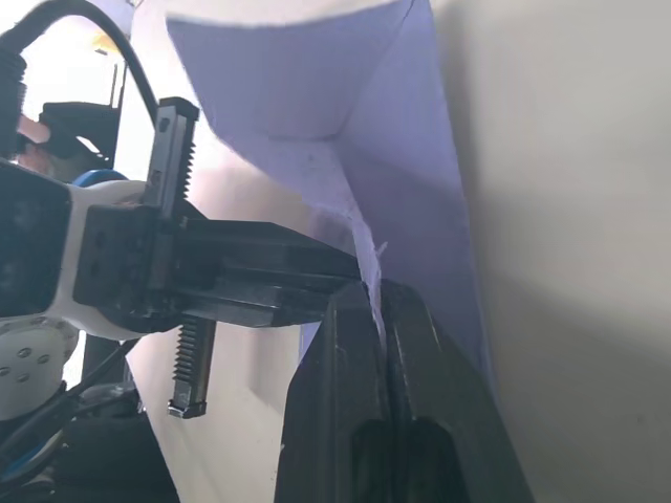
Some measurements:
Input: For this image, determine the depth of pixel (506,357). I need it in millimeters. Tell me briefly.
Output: Seen from the camera, pixel (506,357) lies at a depth of 89 millimeters.
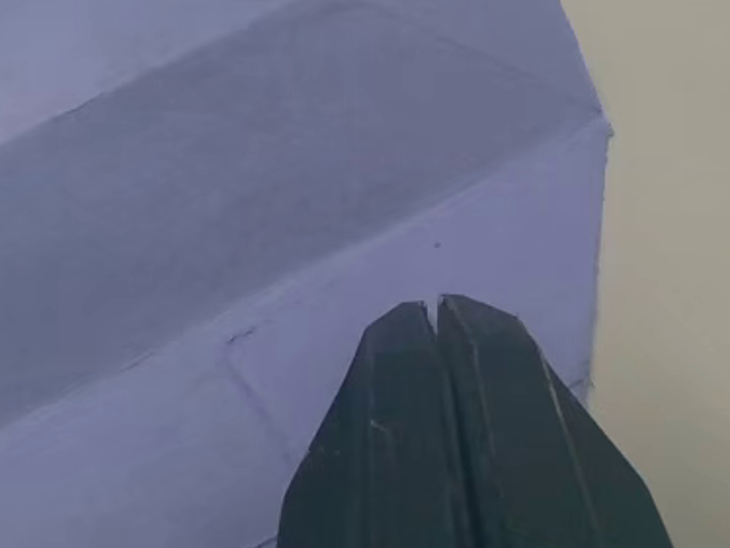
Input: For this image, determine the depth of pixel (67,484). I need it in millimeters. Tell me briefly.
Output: Seen from the camera, pixel (67,484) lies at a depth of 95 millimeters.
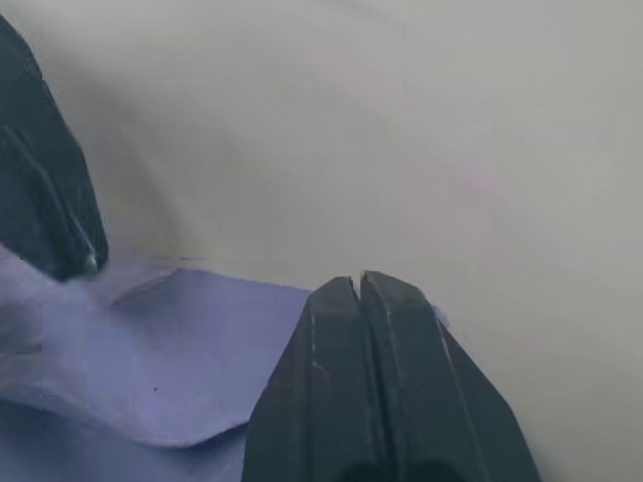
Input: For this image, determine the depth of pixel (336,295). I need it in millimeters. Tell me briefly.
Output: Seen from the camera, pixel (336,295) lies at a depth of 80 millimeters.
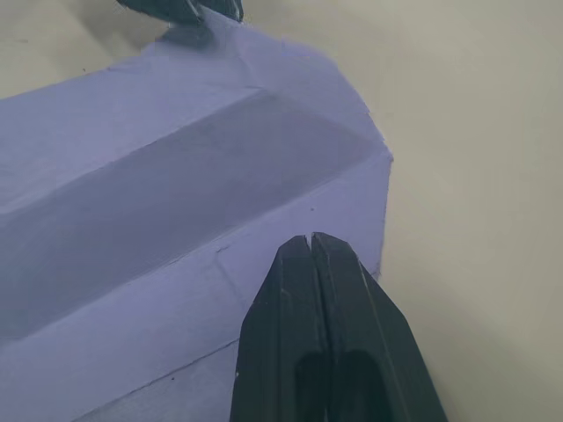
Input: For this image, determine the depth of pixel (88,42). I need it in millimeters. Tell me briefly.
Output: Seen from the camera, pixel (88,42) lies at a depth of 156 millimeters.
